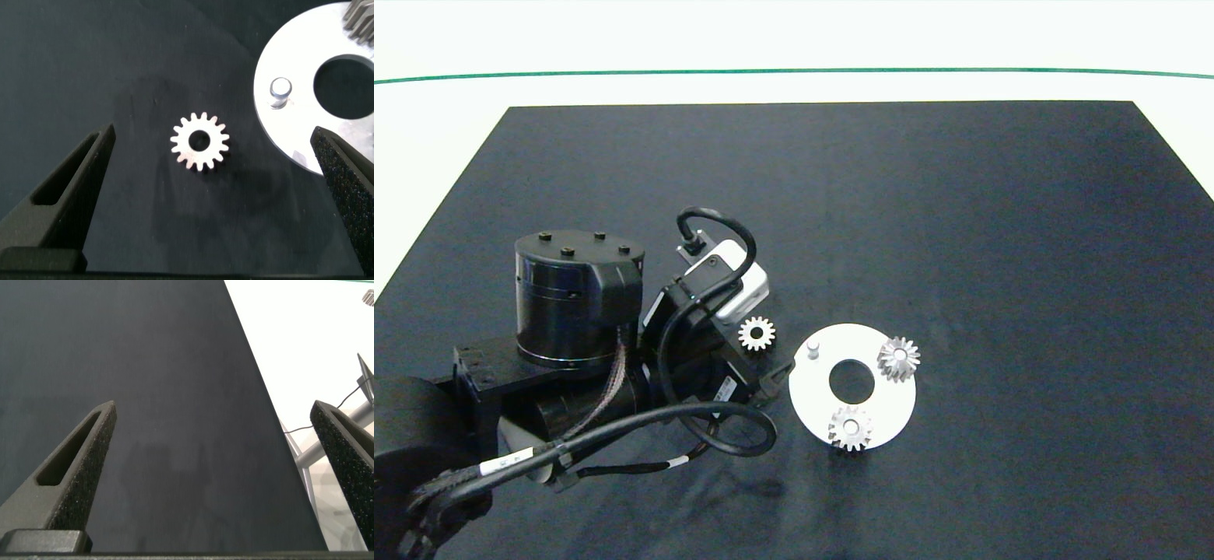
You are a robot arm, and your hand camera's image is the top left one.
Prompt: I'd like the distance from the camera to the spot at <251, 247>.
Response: approximately 18.5 centimeters

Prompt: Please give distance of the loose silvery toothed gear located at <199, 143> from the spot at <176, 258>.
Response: approximately 9.0 centimeters

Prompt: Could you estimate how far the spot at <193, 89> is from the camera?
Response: approximately 21.1 centimeters

